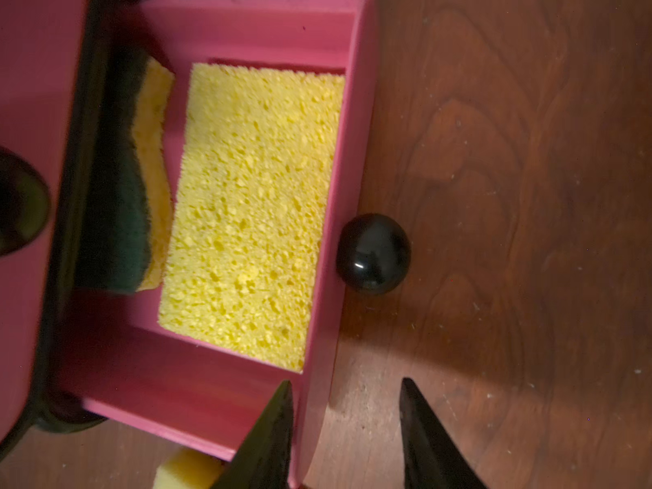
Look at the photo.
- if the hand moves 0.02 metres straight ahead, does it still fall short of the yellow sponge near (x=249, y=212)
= yes
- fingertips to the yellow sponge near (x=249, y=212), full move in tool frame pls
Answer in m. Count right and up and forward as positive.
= [-0.045, 0.043, 0.053]
